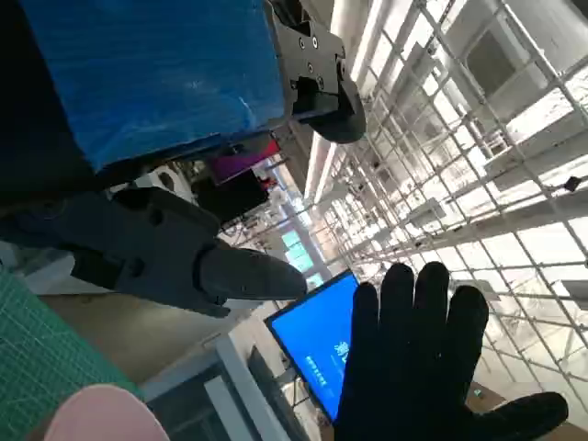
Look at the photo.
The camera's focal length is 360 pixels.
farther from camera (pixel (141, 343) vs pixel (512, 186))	pixel (512, 186)
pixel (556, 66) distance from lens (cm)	223
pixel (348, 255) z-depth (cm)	575
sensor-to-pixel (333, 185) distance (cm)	572
